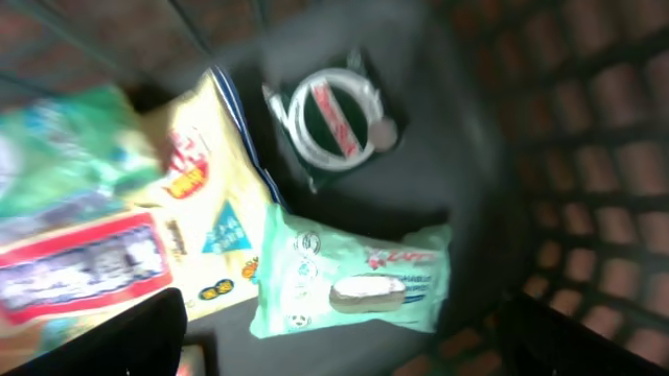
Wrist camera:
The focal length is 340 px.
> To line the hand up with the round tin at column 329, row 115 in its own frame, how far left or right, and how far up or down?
The gripper should go 0.4cm left and 2.4cm up.
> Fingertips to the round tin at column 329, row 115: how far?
Distance is 12.6cm.
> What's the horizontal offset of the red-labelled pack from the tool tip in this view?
12.8cm left.
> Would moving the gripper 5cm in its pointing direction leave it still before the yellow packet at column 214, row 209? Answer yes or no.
Yes.
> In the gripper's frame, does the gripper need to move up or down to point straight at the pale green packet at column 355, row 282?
Go down.
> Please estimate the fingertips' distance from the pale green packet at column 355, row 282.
It measures 10.0cm.
